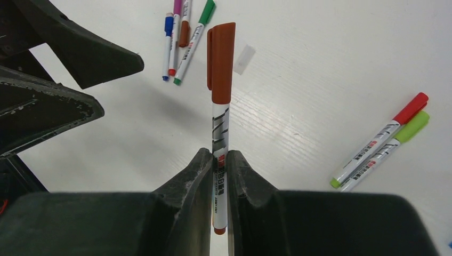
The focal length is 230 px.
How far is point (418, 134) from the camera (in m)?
0.252
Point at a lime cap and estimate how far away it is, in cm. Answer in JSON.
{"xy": [414, 125], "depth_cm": 24.7}
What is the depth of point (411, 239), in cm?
2.9
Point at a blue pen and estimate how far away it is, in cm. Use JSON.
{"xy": [168, 20], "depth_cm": 36.1}
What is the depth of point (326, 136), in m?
0.279
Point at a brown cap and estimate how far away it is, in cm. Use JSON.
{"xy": [222, 33], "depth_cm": 11.4}
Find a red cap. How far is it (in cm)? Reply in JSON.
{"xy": [418, 103], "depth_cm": 24.9}
